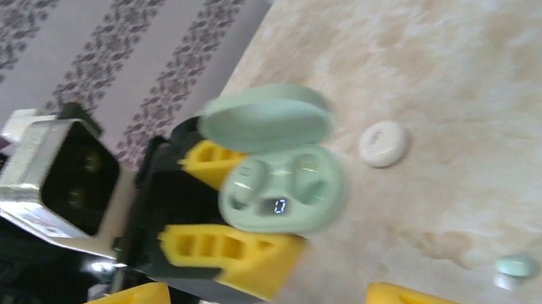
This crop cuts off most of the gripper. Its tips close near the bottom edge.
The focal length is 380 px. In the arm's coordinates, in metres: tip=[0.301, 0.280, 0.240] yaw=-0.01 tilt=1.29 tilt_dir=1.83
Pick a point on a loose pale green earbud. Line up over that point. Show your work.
Loose pale green earbud: at (514, 265)
Where the gripper would land: below the image
Error right in the image ~ 0.026 m
Error up in the image ~ 0.079 m
Image right, in the arm's axes = (cos(yaw), sin(yaw)) = (cos(-0.01), sin(-0.01)) = (1.000, -0.010)
Image up, in the arm's axes = (-sin(yaw), cos(yaw)) = (0.010, 1.000)
Move = error right * image right + error up * image up = 0.026 * (1.000, -0.010) + 0.079 * (0.010, 1.000) = (0.027, 0.079) m
New position = tip + move = (0.301, 0.280) + (0.027, 0.079) = (0.328, 0.359) m
Length of the move = sqrt(0.027**2 + 0.079**2) = 0.083 m
Lined up to begin with (within 0.02 m)? 0.083 >= 0.02, so no
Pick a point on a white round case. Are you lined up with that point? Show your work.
White round case: at (384, 142)
Where the gripper would land: below the image
Error right in the image ~ -0.029 m
Error up in the image ~ 0.220 m
Image right, in the arm's axes = (cos(yaw), sin(yaw)) = (cos(-0.01), sin(-0.01)) = (1.000, -0.010)
Image up, in the arm's axes = (-sin(yaw), cos(yaw)) = (0.010, 1.000)
Move = error right * image right + error up * image up = -0.029 * (1.000, -0.010) + 0.220 * (0.010, 1.000) = (-0.027, 0.220) m
New position = tip + move = (0.301, 0.280) + (-0.027, 0.220) = (0.274, 0.500) m
Length of the move = sqrt((-0.027)**2 + 0.220**2) = 0.222 m
Lined up (within 0.02 m)? 0.222 >= 0.02, so no
